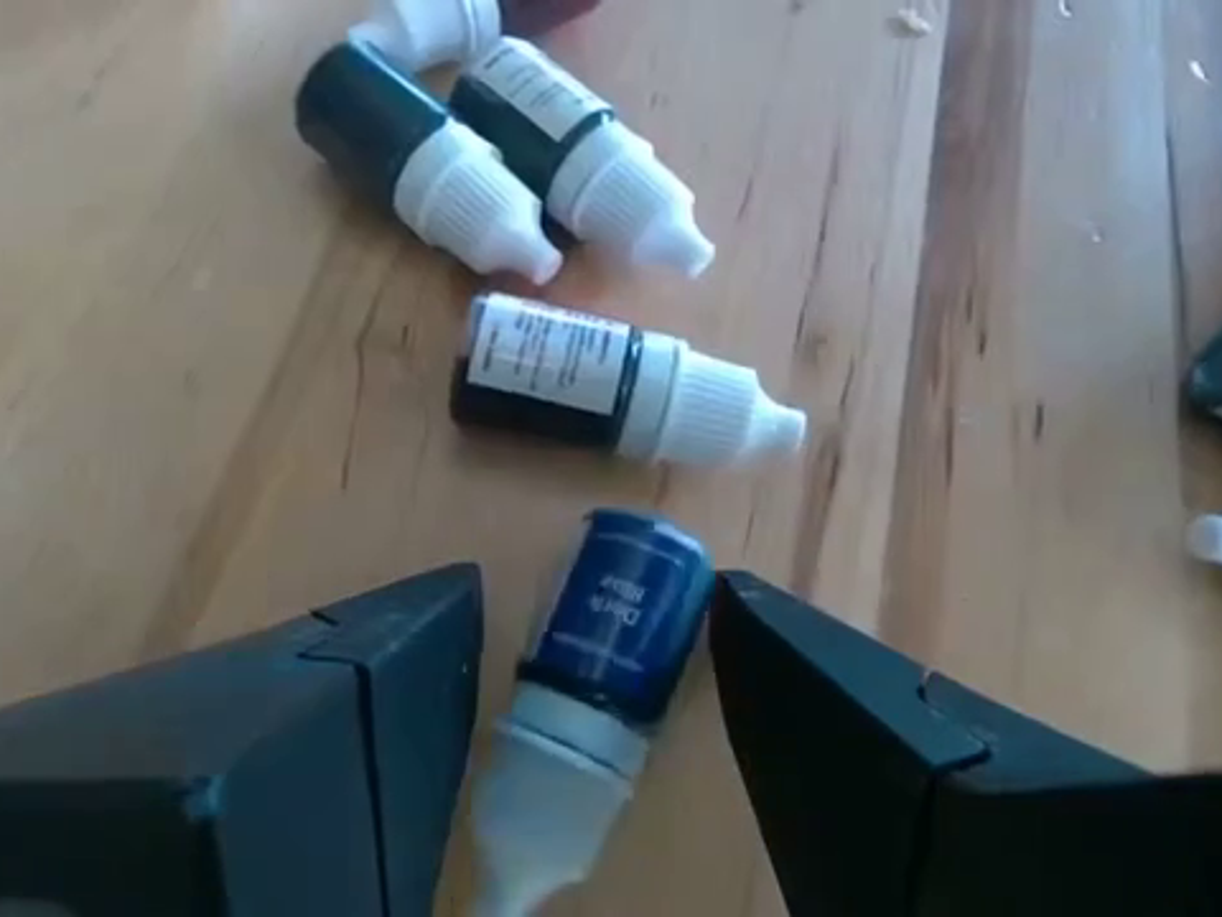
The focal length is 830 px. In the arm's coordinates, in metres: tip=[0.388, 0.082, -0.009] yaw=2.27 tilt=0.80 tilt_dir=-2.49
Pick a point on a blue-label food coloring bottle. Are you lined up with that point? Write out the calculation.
Blue-label food coloring bottle: pixel (619, 612)
Going straight down, the gripper lands at: (605, 597)
Error right in the image: about -0.001 m
Error up in the image: about -0.006 m
Image right, in the arm's axes = (cos(yaw), sin(yaw)) = (cos(2.27), sin(2.27)) = (-0.644, 0.765)
Image up, in the arm's axes = (-sin(yaw), cos(yaw)) = (-0.765, -0.644)
Move = error right * image right + error up * image up = -0.001 * (-0.644, 0.765) + (-0.006) * (-0.765, -0.644) = (0.005, 0.003) m
Target = tip + move = (0.388, 0.082) + (0.005, 0.003) = (0.393, 0.085) m
Length of the move = sqrt(0.005^2 + 0.003^2) = 0.006 m
Lined up (within 0.02 m)? 0.006 < 0.02, so yes
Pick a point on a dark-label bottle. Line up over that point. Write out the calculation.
Dark-label bottle: pixel (589, 375)
Going straight down, the gripper lands at: (605, 597)
Error right in the image: about -0.004 m
Error up in the image: about 0.024 m
Image right, in the arm's axes = (cos(yaw), sin(yaw)) = (cos(2.27), sin(2.27)) = (-0.644, 0.765)
Image up, in the arm's axes = (-sin(yaw), cos(yaw)) = (-0.765, -0.644)
Move = error right * image right + error up * image up = -0.004 * (-0.644, 0.765) + 0.024 * (-0.765, -0.644) = (-0.016, -0.019) m
Target = tip + move = (0.388, 0.082) + (-0.016, -0.019) = (0.372, 0.063) m
Length of the move = sqrt((-0.016)^2 + (-0.019)^2) = 0.025 m
Lined up before moving (within 0.02 m)? 0.025 >= 0.02, so no
